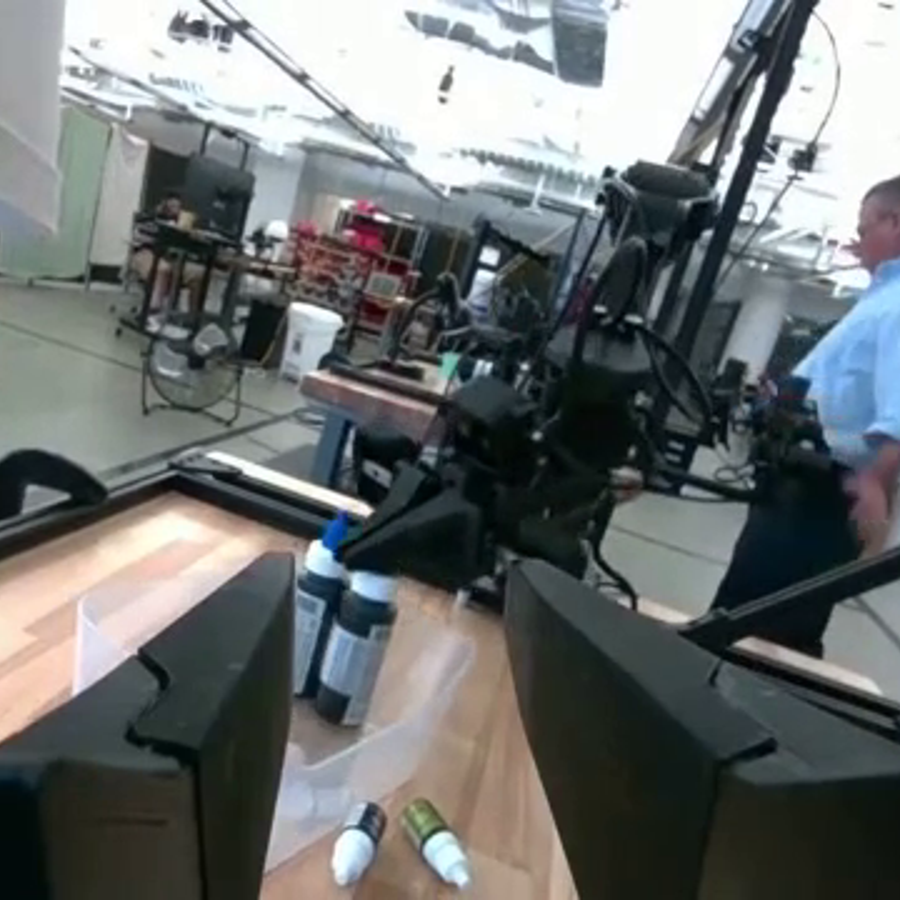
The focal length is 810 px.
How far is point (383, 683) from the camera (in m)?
0.563
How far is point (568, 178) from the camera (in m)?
5.261
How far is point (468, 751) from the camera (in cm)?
54.0
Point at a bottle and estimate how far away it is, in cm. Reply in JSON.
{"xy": [363, 626], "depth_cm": 50.7}
